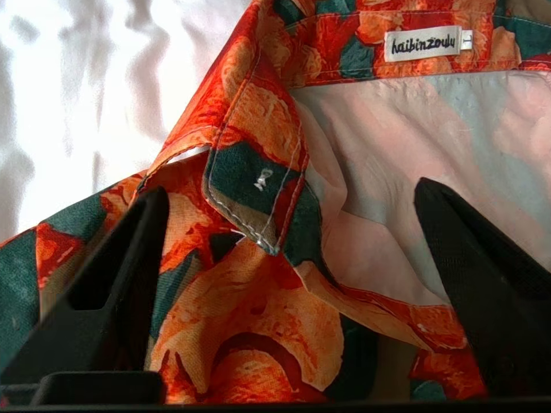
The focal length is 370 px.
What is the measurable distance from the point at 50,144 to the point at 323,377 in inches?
5.94

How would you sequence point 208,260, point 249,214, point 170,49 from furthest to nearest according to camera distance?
point 170,49 → point 208,260 → point 249,214

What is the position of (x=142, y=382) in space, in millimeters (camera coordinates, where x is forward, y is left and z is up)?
(61, 23, -30)

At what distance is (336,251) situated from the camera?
0.147 meters

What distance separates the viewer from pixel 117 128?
0.168 m

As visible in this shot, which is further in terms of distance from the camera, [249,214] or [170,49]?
[170,49]

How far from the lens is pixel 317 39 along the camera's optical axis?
192 mm

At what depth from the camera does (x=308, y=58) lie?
0.630 ft

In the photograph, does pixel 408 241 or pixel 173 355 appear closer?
pixel 173 355

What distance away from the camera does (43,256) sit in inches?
4.66

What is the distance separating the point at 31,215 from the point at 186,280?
0.073 m

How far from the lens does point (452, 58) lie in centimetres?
22.4

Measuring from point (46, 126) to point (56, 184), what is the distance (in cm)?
3.0

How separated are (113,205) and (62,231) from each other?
0.020 meters

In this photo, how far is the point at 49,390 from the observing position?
0.059 m

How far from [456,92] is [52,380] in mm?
248

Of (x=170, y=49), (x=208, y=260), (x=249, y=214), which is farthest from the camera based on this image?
(x=170, y=49)

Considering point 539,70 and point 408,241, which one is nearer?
point 408,241

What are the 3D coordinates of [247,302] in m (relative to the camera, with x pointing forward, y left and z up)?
(0.139, 0.011, -0.036)

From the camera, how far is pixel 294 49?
0.591ft

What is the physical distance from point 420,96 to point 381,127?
3.7 centimetres

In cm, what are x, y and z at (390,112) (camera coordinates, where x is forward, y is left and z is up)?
(20.5, -6.2, 5.1)

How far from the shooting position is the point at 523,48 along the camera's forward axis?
0.241 meters
